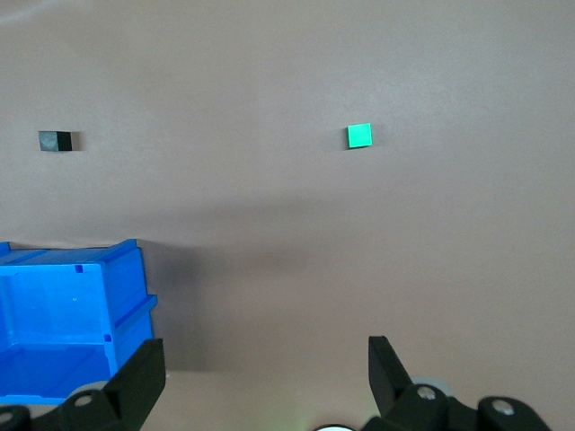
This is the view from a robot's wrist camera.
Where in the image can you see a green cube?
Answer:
column 359, row 136
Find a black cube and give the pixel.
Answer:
column 55, row 140
